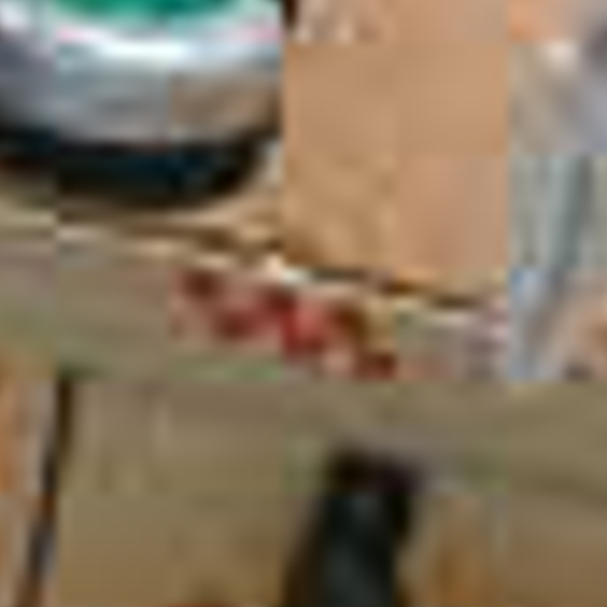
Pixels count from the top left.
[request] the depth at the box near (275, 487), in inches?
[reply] 13.6in from the camera.
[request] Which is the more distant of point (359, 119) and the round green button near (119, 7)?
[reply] Point (359, 119) is the more distant one.
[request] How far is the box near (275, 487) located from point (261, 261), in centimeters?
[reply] Close to 6.3cm.
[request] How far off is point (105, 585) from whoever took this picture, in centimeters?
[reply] Maybe 37.0cm.
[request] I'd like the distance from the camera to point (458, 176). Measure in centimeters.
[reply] 34.7cm or so.
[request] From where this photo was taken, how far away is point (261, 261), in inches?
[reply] The depth is 12.1in.
